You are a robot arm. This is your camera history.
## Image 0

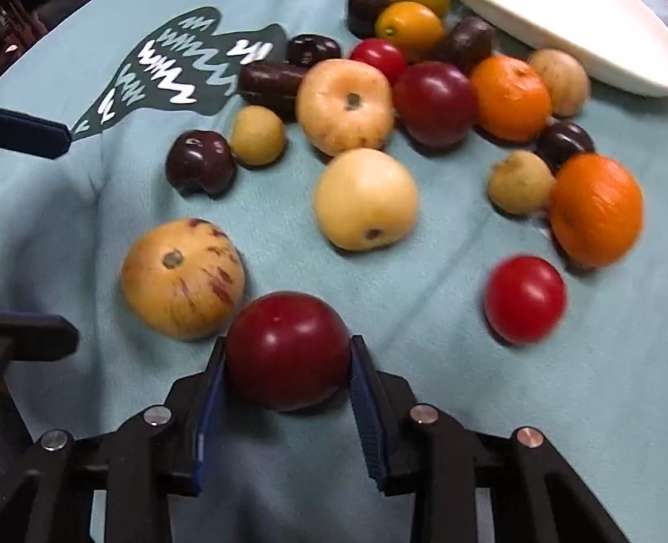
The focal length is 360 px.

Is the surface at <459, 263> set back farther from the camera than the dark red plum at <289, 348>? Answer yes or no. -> yes
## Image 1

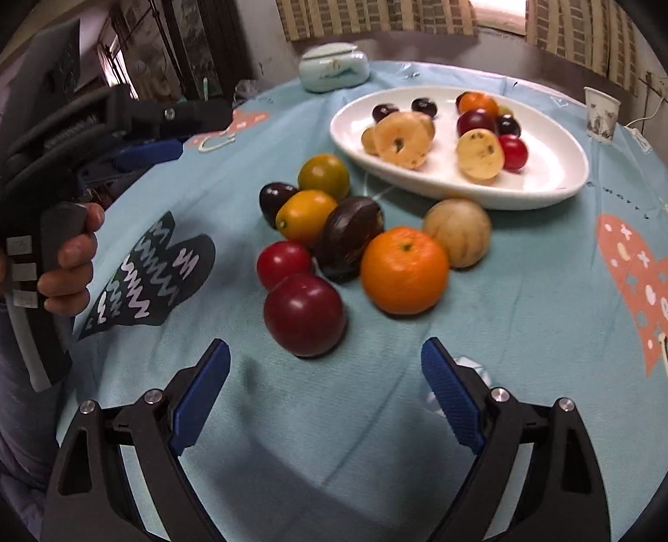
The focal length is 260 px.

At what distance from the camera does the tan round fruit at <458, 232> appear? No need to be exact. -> 13 centimetres
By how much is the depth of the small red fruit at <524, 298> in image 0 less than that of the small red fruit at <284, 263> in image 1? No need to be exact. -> 3 centimetres
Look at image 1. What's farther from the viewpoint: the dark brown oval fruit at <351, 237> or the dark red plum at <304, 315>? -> the dark brown oval fruit
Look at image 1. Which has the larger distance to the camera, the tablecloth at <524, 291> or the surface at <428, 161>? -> the surface at <428, 161>
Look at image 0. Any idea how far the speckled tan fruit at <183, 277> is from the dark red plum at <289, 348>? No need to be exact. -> 4 centimetres
